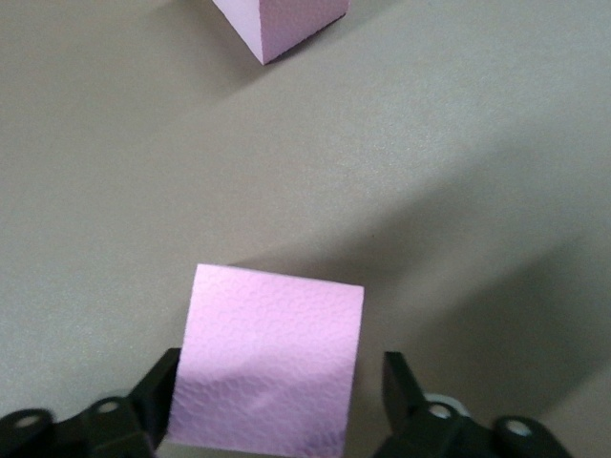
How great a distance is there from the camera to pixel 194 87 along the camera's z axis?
0.195 metres

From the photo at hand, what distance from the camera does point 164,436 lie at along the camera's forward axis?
0.120 meters

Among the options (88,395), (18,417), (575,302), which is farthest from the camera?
(575,302)

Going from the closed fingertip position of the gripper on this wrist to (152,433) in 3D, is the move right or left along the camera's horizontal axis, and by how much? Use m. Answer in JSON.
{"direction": "left", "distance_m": 0.039}

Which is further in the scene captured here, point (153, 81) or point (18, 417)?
point (153, 81)

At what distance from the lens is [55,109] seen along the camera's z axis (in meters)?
0.189

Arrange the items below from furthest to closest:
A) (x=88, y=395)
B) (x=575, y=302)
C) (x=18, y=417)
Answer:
1. (x=575, y=302)
2. (x=88, y=395)
3. (x=18, y=417)

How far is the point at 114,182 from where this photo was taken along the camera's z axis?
18.7cm

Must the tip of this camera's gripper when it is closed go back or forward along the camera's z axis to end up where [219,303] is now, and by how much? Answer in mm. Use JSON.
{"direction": "back", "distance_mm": 42}

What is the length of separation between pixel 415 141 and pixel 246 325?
13.6 centimetres

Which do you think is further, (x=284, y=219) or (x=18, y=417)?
(x=284, y=219)

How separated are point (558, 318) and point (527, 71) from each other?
0.139 meters

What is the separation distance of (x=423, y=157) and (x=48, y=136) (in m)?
0.195

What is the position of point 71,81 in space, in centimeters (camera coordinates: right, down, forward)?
(-12.4, -7.9, 19.1)

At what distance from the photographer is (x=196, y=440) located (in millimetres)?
117

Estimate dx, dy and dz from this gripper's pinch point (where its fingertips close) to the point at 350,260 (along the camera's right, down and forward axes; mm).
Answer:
(32, -48, 26)

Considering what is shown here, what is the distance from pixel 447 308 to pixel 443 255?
0.028 meters

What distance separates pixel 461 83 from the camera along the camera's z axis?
0.205 meters

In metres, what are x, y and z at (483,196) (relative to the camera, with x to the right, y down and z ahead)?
(0.094, -0.020, 0.199)

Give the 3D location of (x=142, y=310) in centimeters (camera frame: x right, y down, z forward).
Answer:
(-8.1, 3.8, 18.1)

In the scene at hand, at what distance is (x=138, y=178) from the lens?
0.616 ft

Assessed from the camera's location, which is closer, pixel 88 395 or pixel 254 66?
pixel 88 395

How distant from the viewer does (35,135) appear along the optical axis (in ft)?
0.613

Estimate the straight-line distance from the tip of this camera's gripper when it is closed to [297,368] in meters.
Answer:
0.046

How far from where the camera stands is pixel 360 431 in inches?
7.12

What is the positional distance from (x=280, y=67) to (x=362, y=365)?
0.163 metres

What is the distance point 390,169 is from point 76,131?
16.4cm
